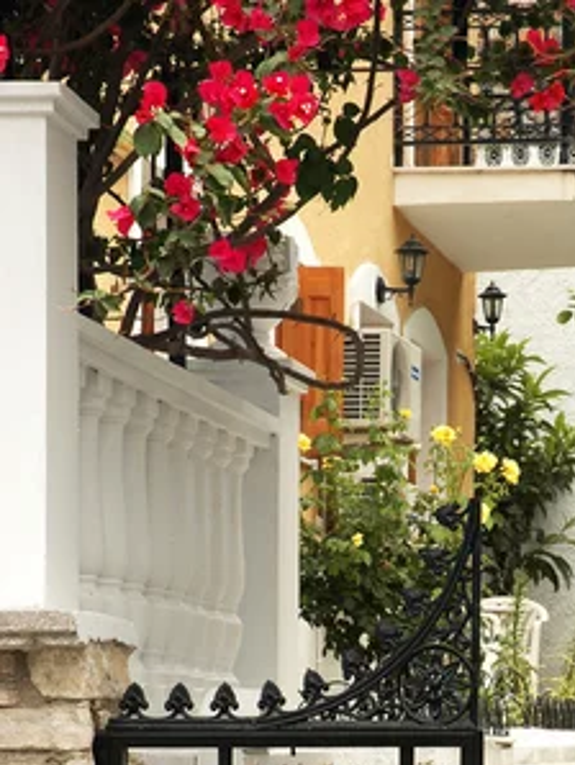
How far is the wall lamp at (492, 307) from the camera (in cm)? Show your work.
Opposite edges: (495, 282), (485, 330)
Real size: about 29.7 cm
Size in the image = sqrt((495 - 485)^2 + (330 - 282)^2) = 49 px
Focal length: about 2650 px
Depth = focal length * real size / size in the image = 2650 * 29.7 / 49 = 1606.2 cm
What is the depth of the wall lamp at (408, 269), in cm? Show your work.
Opposite edges: (421, 243), (378, 305)
Real size: about 41.8 cm
Size in the image = sqrt((421 - 378)^2 + (305 - 243)^2) = 75 px
Depth = focal length * real size / size in the image = 2650 * 41.8 / 75 = 1476.9 cm
